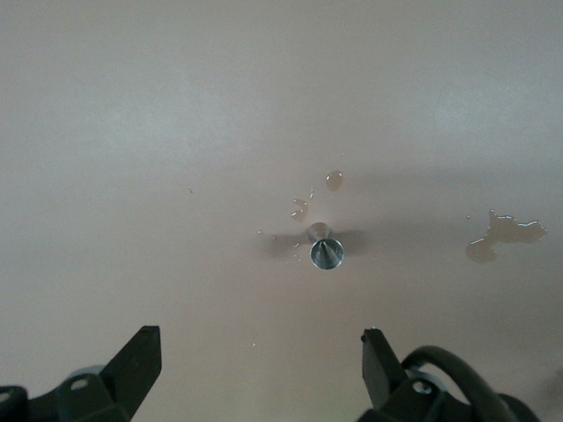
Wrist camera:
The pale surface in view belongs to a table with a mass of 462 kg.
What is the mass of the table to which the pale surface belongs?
The table has a mass of 462 kg.
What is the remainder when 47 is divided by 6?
The remainder is 5.
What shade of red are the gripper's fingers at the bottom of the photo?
They are black, not red.
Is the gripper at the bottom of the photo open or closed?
The gripper is open, as its two fingers are spread apart.
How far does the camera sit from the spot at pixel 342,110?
57.2 centimeters.
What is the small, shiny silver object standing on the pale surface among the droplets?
It is a small polished metal cup with a conical interior, resembling a jigger.
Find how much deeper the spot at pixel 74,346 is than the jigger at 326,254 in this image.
13.9 centimeters.
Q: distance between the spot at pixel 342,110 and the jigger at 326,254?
24.1 centimeters.
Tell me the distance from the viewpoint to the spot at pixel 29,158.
58.5 centimeters.
